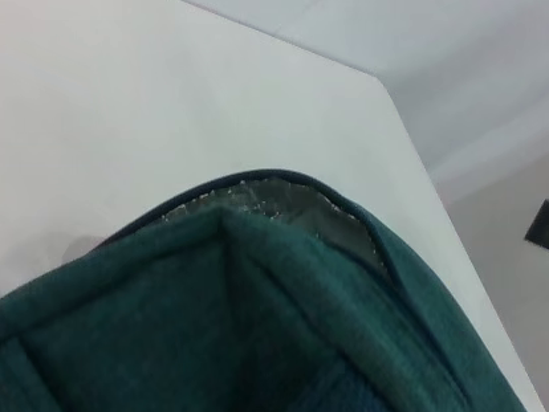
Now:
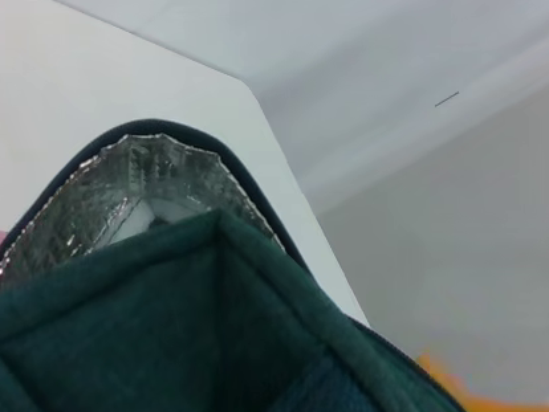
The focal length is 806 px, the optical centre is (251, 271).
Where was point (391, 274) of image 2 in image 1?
[524, 267]
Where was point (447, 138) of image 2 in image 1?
out of view
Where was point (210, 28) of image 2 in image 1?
[346, 26]
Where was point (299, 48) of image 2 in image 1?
[434, 41]
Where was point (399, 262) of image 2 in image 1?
[533, 255]
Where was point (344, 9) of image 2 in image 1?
[482, 2]
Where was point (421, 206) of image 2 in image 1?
out of view
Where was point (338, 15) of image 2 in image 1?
[477, 7]
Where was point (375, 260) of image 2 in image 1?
[507, 252]
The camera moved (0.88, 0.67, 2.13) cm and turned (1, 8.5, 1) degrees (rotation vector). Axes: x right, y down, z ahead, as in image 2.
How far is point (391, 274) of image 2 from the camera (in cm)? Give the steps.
Same point in image 1: (524, 267)
Lens distortion: small
Without the rotation = (524, 267) rotated by (-1, -8.5, -1) degrees = (396, 277)
Disparity in x = 396 - 391 = 5 px, too small to triangulate
Estimated depth ≈ 159.2 cm
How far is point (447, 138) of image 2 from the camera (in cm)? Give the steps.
Same point in image 1: out of view, so can't triangulate
Estimated depth ≈ 150.7 cm
